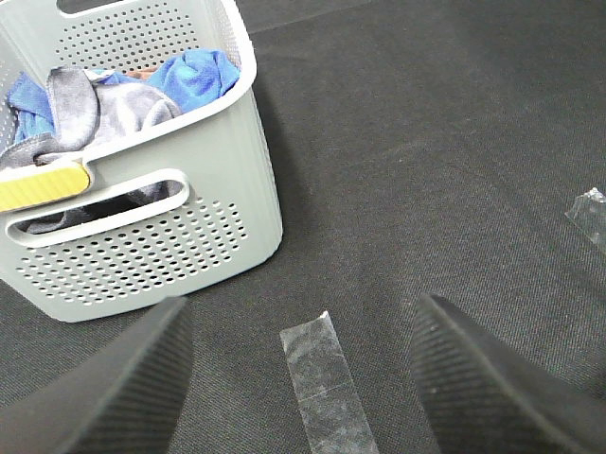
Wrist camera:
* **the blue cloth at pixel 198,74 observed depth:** 20 inches
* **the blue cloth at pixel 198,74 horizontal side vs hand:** left
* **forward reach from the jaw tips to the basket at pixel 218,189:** 9 inches
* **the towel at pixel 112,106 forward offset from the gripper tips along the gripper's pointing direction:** 16 inches
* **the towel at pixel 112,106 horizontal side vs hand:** left
